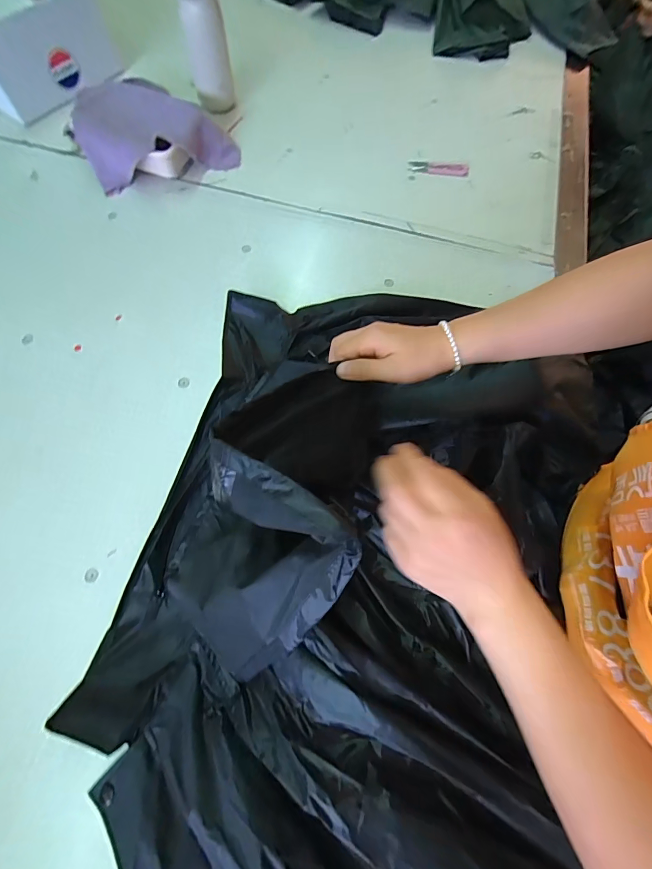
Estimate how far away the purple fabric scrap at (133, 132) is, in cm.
61.5
